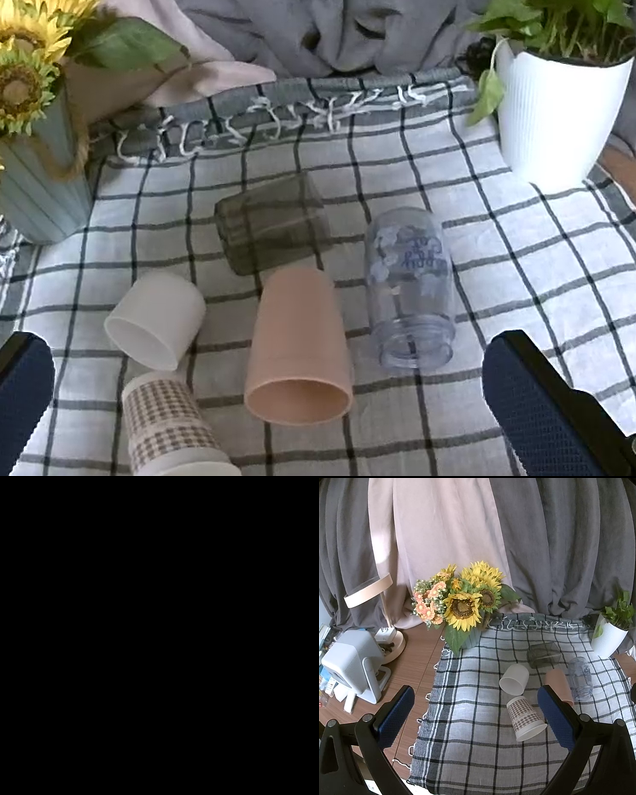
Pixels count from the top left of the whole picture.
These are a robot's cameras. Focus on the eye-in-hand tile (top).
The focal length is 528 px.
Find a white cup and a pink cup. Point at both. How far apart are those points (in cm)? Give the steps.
White cup: at (157, 320), depth ≈ 38.8 cm
Pink cup: at (299, 358), depth ≈ 33.5 cm
Offset across the image ≈ 10.5 cm
Depth offset = 38.8 − 33.5 = 5.3 cm
Straight-line distance = √(offset across the image² + depth offset²) = √(10.5² + 5.3²) = 11.8 cm
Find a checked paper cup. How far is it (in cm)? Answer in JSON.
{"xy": [175, 444], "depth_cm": 30.2}
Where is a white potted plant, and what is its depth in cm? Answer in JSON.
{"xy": [563, 112], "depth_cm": 42.2}
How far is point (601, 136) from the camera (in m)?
0.446
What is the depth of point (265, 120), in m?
0.629
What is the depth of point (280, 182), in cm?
56.1
